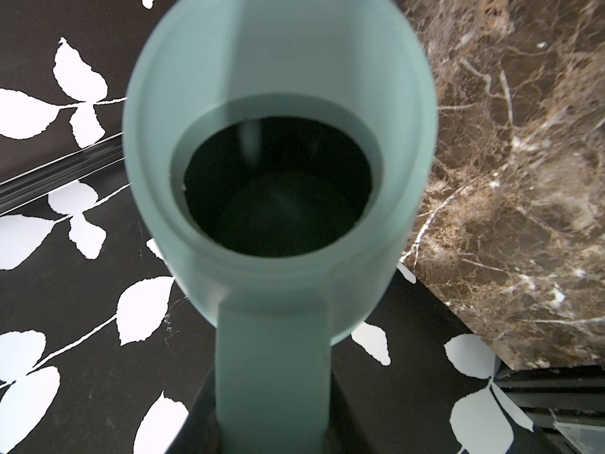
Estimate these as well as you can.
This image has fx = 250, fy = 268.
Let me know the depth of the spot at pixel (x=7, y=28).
28.4 cm.

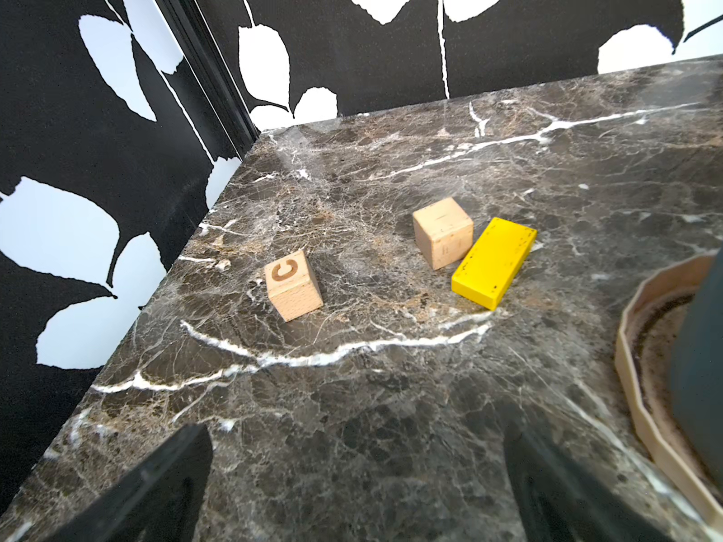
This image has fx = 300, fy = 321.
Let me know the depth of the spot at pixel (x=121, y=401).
20.9 cm.

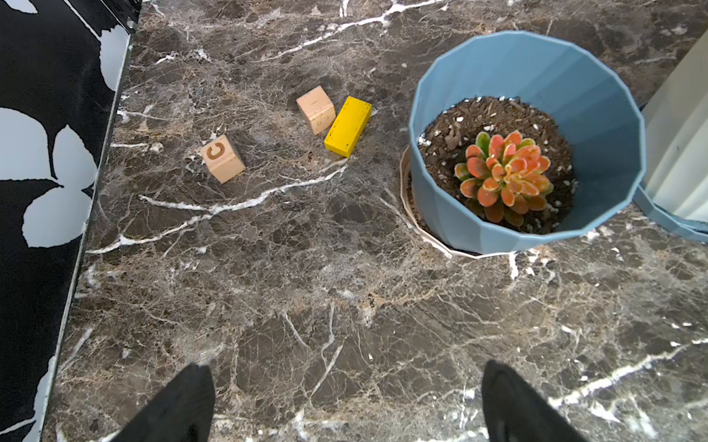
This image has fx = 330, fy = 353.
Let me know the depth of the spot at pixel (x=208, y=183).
35.4 cm.

